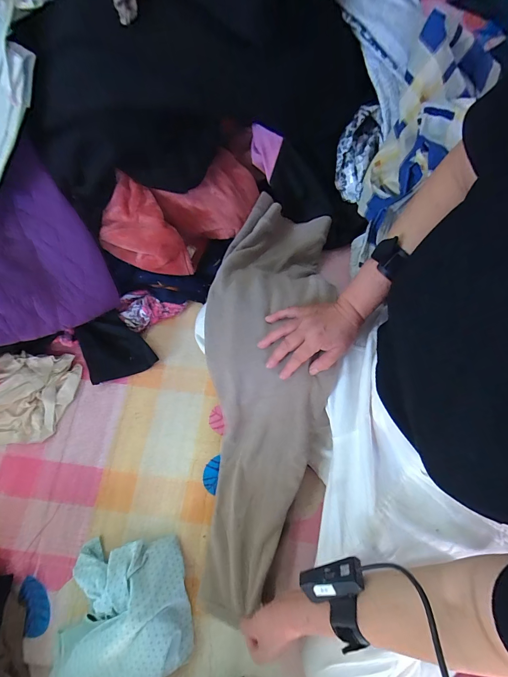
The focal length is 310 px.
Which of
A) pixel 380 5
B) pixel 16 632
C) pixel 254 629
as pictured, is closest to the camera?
pixel 254 629

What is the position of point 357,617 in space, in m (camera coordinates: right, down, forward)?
(0.109, 0.297, 0.273)

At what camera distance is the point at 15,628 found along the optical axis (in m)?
0.45

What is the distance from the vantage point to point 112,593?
0.41 m

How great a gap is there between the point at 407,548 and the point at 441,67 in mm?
767

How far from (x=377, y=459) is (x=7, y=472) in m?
0.66

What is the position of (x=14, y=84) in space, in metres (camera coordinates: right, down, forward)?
(-0.371, -0.382, 0.569)

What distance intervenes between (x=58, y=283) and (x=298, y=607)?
639 millimetres

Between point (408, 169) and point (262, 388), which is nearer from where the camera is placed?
point (262, 388)

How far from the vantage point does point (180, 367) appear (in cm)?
63.1

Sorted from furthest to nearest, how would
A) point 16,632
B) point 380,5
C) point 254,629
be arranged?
point 380,5 > point 16,632 > point 254,629

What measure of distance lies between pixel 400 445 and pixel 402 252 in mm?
254

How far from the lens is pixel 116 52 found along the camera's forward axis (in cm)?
53.9

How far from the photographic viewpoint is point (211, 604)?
39.8 cm

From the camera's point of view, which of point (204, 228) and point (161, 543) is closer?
point (161, 543)

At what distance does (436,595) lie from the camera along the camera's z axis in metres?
0.24

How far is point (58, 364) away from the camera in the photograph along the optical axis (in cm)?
62.8

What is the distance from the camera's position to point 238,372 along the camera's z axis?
469 mm

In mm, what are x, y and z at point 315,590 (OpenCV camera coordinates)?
(68, 282, 294)

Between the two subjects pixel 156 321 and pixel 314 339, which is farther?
pixel 156 321

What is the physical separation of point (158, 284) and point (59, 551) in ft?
1.74

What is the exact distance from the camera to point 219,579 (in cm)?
41.5

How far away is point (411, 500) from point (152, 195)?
2.138ft
